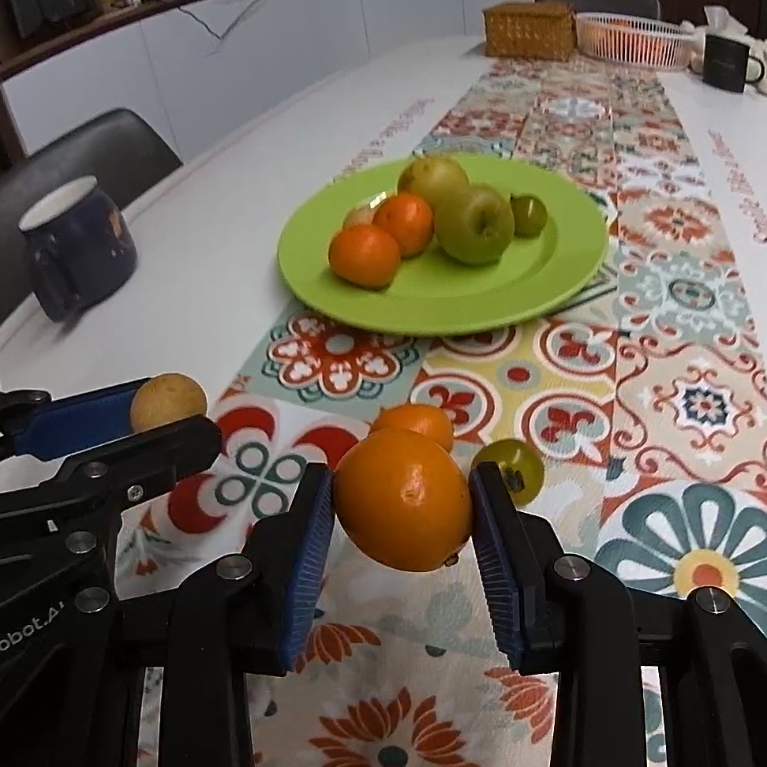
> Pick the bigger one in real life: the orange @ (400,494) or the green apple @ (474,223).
the green apple
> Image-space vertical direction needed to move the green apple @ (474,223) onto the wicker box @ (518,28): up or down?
up
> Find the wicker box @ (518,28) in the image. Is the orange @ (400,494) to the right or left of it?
left
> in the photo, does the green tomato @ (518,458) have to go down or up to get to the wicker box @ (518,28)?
up
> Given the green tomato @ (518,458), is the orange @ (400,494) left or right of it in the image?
left
